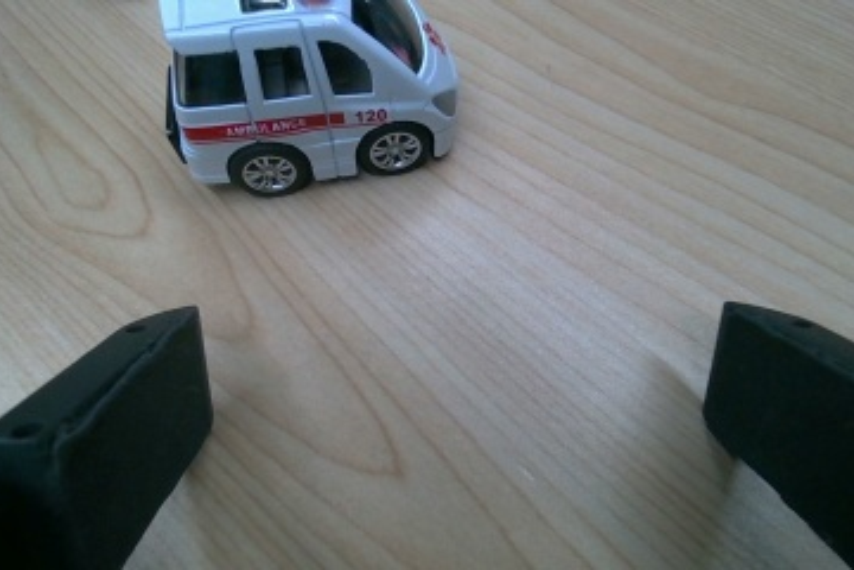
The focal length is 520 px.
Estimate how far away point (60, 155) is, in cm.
12.7
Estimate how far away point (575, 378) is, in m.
0.10
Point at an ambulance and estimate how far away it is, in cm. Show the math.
Position in the image: (304, 89)
Edges: (167, 98), (456, 98)
Size in the image = 456 - 167 = 289 px
Physical size ≈ 6.0 cm
Distance from the camera = focal length · physical size / size in the image = 520 · 6.0 / 289 = 10.8 cm
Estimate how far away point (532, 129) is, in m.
0.13
